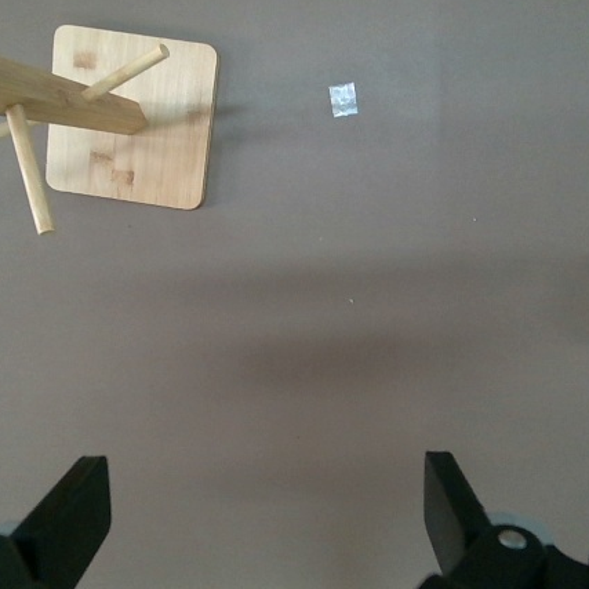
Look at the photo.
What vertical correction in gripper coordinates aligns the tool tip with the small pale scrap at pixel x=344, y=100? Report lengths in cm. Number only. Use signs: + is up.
18.9
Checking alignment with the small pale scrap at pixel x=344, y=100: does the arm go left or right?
right
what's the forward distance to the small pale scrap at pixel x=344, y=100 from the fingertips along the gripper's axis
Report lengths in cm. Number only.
36.9
